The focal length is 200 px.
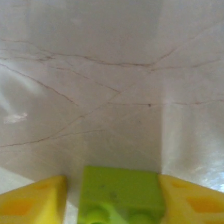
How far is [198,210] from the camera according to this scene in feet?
0.24

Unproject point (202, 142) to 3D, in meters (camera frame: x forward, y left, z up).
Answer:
(0.081, -0.036, -0.012)

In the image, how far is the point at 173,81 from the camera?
0.07 m

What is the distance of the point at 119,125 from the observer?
3.03 inches

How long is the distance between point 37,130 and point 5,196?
0.03 m

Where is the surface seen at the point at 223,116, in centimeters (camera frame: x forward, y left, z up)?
(7.6, -4.1, -0.2)

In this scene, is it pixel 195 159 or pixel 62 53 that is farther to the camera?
pixel 195 159

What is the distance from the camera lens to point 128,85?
0.228 feet

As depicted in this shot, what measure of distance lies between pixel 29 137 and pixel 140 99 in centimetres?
4.5

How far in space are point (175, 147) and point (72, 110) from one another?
0.04m

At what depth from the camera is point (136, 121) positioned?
7.6 cm

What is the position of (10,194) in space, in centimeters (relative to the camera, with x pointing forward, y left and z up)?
(7.1, 3.6, -2.9)

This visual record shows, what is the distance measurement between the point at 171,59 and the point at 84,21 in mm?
30

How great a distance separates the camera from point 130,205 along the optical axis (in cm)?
7.3

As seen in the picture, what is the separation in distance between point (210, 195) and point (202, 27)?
0.182ft

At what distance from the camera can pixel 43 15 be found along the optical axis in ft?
0.19

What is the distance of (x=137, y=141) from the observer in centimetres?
8.0

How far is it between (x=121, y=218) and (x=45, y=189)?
0.099ft

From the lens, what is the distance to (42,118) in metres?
0.07

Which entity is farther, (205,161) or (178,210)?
(205,161)
